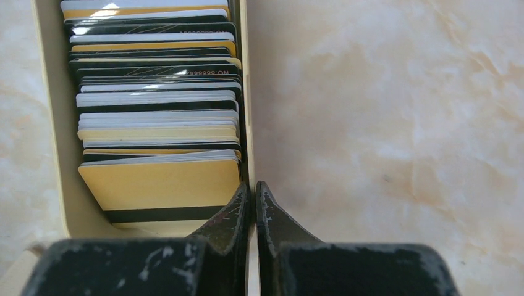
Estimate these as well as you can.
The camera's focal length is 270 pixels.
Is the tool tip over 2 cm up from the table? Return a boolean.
true

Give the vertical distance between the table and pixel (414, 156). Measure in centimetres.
It's 0.0 cm up.

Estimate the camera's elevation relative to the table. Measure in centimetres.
It's 17.5 cm up.

